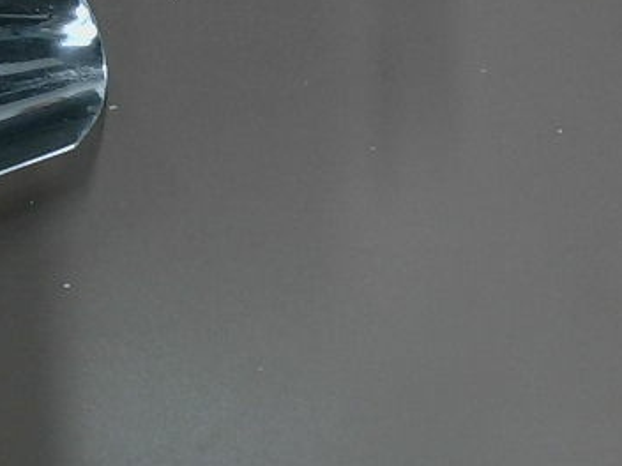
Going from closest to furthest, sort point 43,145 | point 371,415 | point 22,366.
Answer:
point 43,145 < point 22,366 < point 371,415

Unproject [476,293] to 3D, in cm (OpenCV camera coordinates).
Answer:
(6.7, 2.5, 34.1)

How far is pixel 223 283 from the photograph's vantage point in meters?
0.33

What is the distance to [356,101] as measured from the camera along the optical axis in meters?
0.32

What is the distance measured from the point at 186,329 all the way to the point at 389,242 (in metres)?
0.09

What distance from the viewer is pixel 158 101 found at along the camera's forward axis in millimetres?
313

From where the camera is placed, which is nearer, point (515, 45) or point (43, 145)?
point (43, 145)

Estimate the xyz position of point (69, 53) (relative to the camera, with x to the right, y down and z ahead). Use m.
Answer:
(-0.091, -0.068, 0.300)

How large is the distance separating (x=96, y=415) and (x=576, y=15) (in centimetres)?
25.1

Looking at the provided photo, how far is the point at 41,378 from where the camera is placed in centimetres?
32.0

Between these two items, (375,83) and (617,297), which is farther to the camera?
(617,297)

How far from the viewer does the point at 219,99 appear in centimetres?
31.6

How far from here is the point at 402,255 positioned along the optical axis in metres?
0.34

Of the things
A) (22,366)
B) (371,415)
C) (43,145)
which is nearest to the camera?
(43,145)

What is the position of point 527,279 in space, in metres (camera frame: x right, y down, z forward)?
(0.089, 0.019, 0.344)

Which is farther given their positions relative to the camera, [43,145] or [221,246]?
[221,246]

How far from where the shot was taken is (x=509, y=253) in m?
0.34

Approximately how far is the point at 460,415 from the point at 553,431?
0.135 feet

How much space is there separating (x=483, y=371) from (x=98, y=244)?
16.5 centimetres

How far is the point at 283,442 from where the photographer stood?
338 millimetres

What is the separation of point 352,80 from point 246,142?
4.9 cm

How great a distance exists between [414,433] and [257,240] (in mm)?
103

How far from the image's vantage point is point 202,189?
1.050 feet
